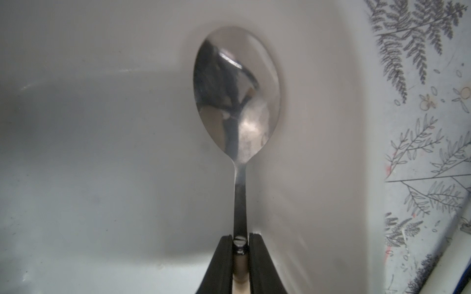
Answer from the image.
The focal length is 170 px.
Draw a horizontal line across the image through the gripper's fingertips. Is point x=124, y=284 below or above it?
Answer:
In the image, point x=124, y=284 is below the gripper's fingertips.
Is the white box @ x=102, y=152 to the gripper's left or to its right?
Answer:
Left, I think.
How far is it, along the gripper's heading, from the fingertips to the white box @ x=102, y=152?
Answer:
Roughly 13 mm.
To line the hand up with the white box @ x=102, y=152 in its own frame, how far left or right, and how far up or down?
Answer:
It's 70 mm left and 48 mm up.
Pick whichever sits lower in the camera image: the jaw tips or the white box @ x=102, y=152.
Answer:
In the camera image, the jaw tips appear lower than the white box @ x=102, y=152.
